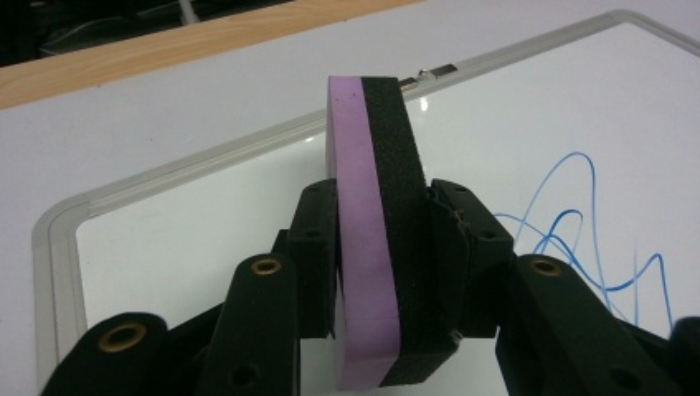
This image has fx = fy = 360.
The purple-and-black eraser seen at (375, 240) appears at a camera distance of 0.09 meters.
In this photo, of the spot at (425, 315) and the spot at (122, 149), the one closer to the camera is the spot at (425, 315).
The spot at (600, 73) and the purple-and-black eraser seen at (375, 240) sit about 0.26 meters from each other.
